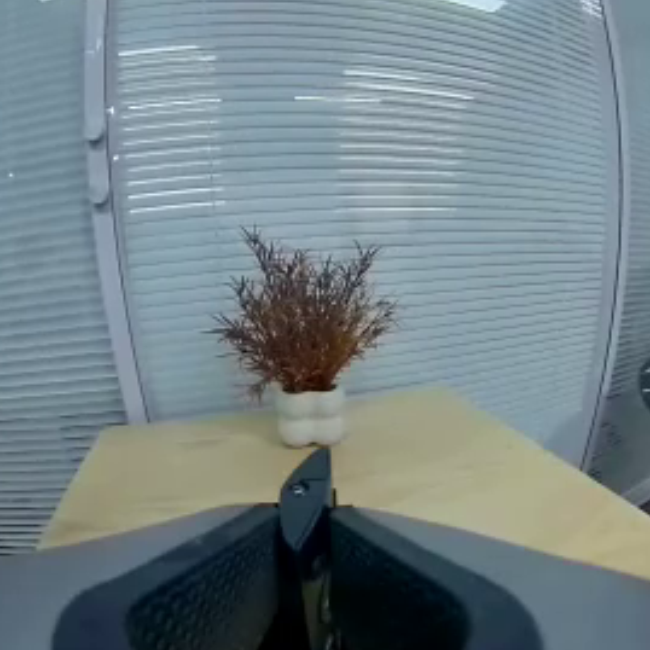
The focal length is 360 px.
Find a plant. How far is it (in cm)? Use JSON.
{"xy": [308, 315], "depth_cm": 43.8}
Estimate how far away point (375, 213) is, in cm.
60.3
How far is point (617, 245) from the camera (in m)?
0.72
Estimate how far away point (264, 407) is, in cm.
63.0
